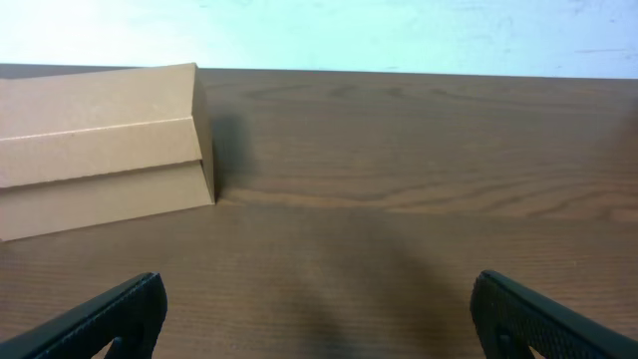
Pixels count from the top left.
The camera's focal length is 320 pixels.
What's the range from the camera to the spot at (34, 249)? 28.7 cm.
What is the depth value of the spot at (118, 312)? 7.6 cm.
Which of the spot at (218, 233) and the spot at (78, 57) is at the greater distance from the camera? The spot at (78, 57).
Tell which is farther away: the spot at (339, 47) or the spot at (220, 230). The spot at (339, 47).
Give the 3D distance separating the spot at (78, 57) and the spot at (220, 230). 55.5 cm.
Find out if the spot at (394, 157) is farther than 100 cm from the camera No.
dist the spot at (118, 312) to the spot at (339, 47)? 56.6 cm.
